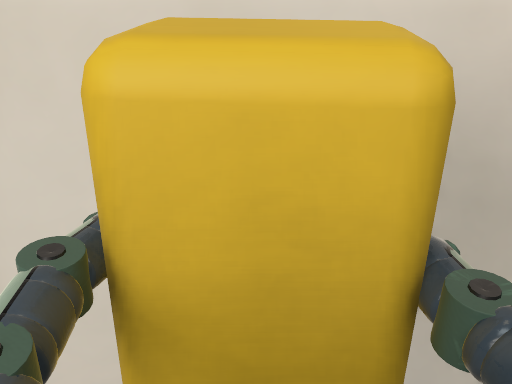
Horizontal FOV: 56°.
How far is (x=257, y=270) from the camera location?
0.249 ft

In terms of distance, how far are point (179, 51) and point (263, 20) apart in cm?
2.6

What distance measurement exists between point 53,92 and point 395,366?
9.01 inches

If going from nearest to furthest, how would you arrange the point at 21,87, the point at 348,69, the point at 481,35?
the point at 348,69
the point at 481,35
the point at 21,87

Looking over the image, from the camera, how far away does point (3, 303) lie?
0.219ft

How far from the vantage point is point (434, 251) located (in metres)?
0.082

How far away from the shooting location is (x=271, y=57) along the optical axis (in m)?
0.065

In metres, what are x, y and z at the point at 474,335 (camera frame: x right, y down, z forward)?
(0.031, 0.020, 0.068)

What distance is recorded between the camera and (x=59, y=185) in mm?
278

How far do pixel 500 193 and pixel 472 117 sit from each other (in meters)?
0.049

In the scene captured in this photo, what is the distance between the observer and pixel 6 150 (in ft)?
0.884

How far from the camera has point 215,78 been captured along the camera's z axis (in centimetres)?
6.4

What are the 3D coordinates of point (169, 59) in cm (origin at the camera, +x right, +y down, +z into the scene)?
(-1.2, -1.8, 6.5)

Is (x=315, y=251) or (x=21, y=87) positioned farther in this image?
(x=21, y=87)

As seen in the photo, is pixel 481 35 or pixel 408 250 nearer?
pixel 408 250

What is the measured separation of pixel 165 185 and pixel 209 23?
0.029 meters

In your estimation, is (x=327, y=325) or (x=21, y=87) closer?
(x=327, y=325)

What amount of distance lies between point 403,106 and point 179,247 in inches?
1.52

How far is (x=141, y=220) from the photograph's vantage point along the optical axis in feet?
0.241

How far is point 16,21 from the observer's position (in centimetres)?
23.8

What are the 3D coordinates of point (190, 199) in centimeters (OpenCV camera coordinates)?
(-1.0, 0.1, 7.1)

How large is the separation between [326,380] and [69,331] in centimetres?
4.4

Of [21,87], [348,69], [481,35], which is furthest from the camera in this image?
[21,87]
